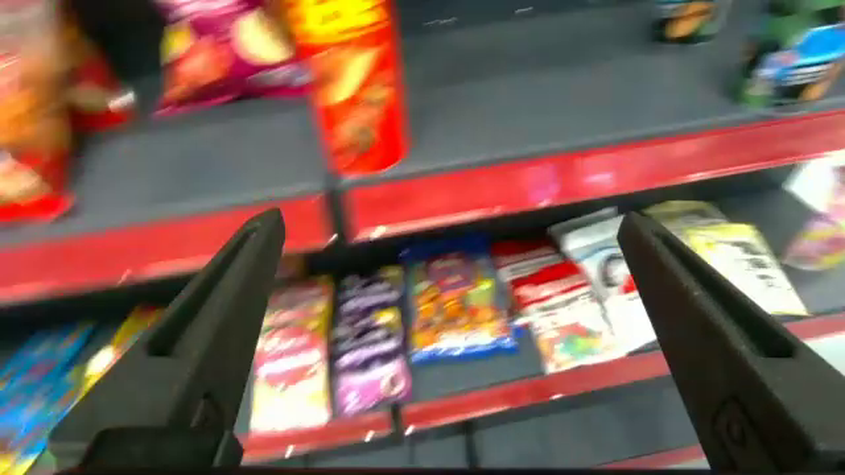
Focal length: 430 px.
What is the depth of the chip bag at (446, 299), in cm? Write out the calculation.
Real size ≈ 15.5 cm
Opposite edges: (409, 305), (500, 292)
Size in pixels = √((500 - 409)² + (305 - 292)²) = 92 px
Distance from the camera = focal length × real size / size in pixels = 430 × 15.5 / 92 = 72.4 cm
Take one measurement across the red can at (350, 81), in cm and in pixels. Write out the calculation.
Real size ≈ 6.3 cm
Opposite edges: (313, 90), (399, 71)
Size in pixels = √((399 - 313)² + (90 - 71)²) = 88 px
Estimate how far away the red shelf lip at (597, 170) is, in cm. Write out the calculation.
Real size ≈ 4.1 cm
Opposite edges: (594, 149), (602, 197)
Size in pixels = √((602 - 594)² + (197 - 149)²) = 49 px
Distance from the camera = focal length × real size / size in pixels = 430 × 4.1 / 49 = 36.0 cm
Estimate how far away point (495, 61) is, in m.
0.480
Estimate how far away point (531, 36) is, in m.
0.525
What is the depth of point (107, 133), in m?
0.439
